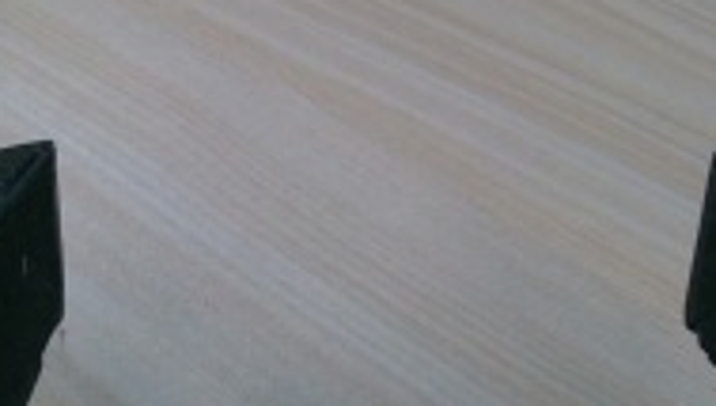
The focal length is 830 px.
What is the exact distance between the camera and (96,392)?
0.443ft

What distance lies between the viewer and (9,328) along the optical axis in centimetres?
8.3

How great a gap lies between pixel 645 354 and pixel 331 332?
0.188 ft

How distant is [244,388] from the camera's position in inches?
5.51

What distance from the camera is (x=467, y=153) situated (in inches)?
7.00

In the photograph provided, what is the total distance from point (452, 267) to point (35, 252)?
90 millimetres

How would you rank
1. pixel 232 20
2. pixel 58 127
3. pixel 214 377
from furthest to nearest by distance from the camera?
pixel 232 20 → pixel 58 127 → pixel 214 377

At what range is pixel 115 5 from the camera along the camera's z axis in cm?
18.7

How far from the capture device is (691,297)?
108 mm

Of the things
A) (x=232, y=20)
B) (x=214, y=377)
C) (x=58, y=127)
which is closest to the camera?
(x=214, y=377)

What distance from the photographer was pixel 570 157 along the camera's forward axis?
182 millimetres

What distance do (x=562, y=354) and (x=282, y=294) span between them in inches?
2.02

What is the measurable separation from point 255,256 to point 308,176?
0.071 ft

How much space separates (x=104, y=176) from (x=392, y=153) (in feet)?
0.194

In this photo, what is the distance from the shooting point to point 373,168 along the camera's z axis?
171 mm

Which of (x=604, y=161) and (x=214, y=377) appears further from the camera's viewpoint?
(x=604, y=161)

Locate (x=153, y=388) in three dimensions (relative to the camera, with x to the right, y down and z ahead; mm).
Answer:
(-34, 31, 137)

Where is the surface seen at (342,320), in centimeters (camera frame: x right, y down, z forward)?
(-0.3, 2.1, 15.0)

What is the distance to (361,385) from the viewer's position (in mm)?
144

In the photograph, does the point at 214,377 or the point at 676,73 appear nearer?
the point at 214,377

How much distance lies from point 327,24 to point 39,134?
0.236ft

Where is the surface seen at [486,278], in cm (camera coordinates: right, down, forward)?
(2.4, 1.4, 16.0)

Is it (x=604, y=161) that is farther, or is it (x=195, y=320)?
(x=604, y=161)
